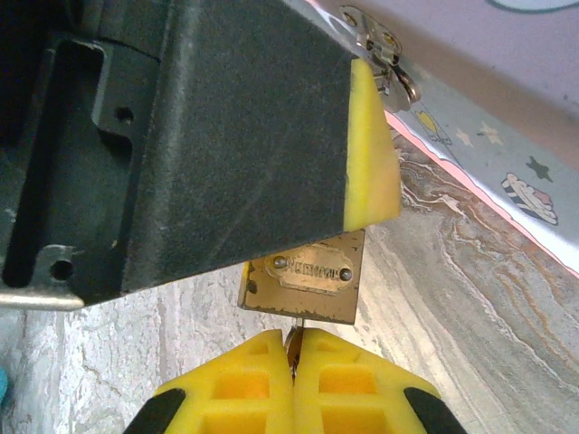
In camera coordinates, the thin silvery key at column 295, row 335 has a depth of 0.087 meters.
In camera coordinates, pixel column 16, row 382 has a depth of 0.215 meters.
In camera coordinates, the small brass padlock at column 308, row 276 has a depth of 0.086 meters.
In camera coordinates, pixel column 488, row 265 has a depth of 0.115 meters.
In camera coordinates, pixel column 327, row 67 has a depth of 0.067 meters.
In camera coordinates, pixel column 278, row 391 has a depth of 0.063 meters.
